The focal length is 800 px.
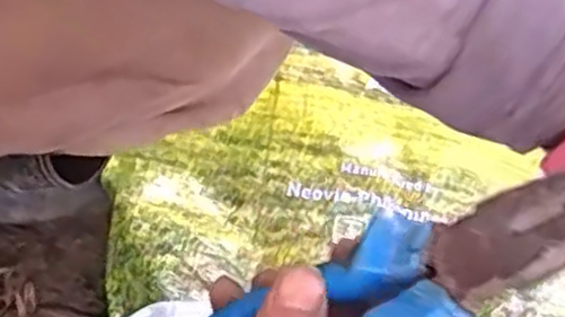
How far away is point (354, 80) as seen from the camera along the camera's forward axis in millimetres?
665

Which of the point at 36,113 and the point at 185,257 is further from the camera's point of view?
the point at 185,257

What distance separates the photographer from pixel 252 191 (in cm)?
63.4

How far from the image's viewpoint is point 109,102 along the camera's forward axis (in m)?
0.40

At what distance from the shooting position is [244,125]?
650 millimetres

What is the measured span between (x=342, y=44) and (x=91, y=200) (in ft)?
1.26

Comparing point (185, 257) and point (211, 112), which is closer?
point (211, 112)

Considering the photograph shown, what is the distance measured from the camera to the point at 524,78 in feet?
0.97

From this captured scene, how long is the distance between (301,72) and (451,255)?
424mm

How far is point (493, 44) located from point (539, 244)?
3.66 inches

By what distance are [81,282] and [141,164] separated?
0.12 metres

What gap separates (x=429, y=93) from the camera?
0.32 m

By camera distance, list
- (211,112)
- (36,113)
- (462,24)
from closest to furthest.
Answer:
(462,24) < (36,113) < (211,112)

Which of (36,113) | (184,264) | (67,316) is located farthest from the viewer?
(67,316)

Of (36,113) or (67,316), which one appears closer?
(36,113)

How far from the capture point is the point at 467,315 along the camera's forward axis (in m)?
0.24

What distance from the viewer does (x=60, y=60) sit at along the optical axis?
374 mm

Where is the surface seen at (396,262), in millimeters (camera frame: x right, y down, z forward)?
(36, 34, 260)

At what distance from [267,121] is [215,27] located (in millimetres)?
269

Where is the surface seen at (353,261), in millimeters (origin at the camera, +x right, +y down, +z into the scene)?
(23, 34, 267)

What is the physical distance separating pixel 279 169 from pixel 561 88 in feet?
1.19

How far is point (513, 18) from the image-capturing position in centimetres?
29.6

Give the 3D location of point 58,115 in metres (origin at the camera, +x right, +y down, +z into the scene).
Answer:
(-0.115, -0.022, 0.400)
